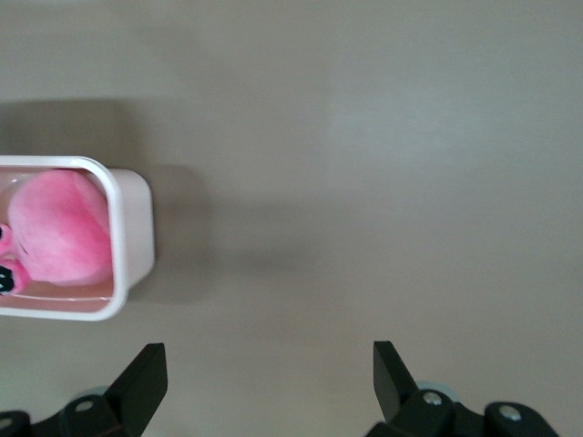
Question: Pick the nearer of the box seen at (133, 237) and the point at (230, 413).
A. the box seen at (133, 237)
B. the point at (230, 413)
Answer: A

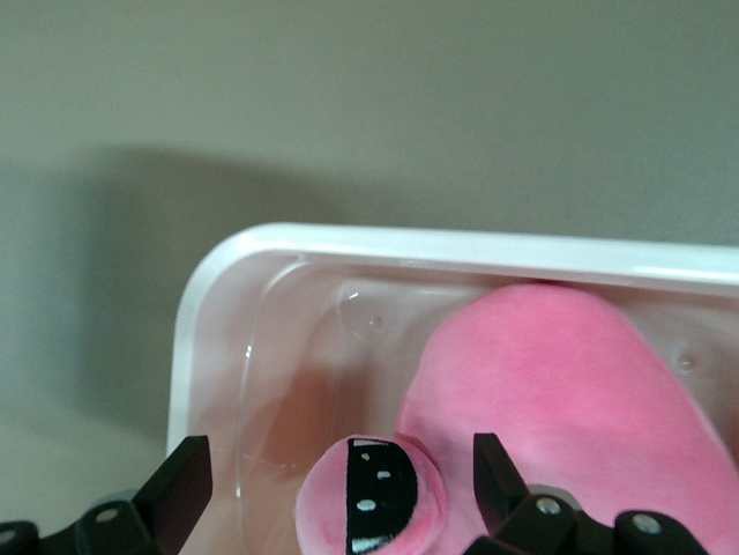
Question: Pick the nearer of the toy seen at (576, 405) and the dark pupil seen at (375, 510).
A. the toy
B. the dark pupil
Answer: B

